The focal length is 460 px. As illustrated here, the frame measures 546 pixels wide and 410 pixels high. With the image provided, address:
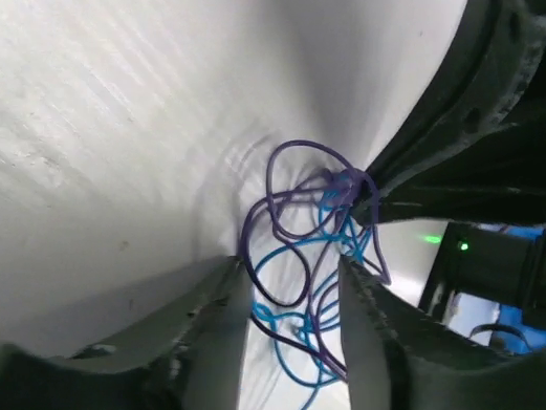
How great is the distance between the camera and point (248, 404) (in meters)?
0.177

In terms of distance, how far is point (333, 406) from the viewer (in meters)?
0.251

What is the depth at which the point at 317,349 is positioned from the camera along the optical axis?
0.204 metres

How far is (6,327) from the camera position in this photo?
0.306ft

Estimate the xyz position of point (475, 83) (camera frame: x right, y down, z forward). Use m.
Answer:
(0.067, -0.040, 0.147)

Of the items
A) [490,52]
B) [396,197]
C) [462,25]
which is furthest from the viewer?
[396,197]

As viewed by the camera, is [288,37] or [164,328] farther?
[288,37]

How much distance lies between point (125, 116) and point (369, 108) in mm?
138

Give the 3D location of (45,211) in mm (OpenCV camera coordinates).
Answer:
(-47, 1, 96)

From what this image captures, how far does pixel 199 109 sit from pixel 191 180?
0.020 m

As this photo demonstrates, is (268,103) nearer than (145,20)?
No

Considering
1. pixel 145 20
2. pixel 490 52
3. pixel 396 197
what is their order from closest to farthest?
1. pixel 145 20
2. pixel 490 52
3. pixel 396 197

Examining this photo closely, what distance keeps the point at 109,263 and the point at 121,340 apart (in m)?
0.036

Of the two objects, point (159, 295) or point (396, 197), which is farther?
point (396, 197)

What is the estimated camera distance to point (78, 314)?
0.348 ft

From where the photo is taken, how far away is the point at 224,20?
12.8cm

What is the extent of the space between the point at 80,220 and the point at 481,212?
15.2 centimetres

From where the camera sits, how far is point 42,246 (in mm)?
96

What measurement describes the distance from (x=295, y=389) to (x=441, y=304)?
0.233 meters

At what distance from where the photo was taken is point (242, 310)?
0.132 metres

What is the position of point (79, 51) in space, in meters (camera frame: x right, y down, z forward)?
(-0.040, -0.032, 0.096)

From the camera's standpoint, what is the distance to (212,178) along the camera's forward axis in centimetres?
13.5

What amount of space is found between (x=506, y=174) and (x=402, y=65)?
0.325 feet
